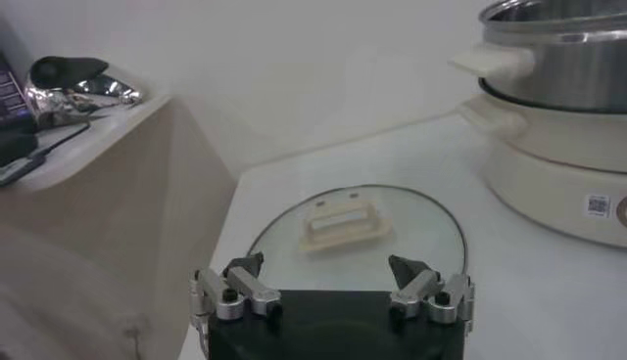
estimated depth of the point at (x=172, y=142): 68.0 centimetres
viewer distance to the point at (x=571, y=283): 29.9 centimetres
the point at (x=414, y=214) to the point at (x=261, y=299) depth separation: 28.7 centimetres
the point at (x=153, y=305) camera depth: 92.0 centimetres
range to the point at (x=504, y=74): 29.0 centimetres
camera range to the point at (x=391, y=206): 46.2 centimetres
